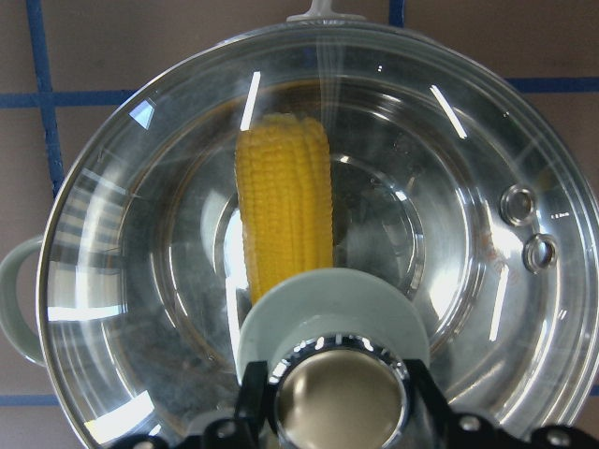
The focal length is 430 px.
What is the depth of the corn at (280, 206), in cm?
22.4
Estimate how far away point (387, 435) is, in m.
0.131
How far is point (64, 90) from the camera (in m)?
0.296
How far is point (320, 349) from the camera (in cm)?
13.4
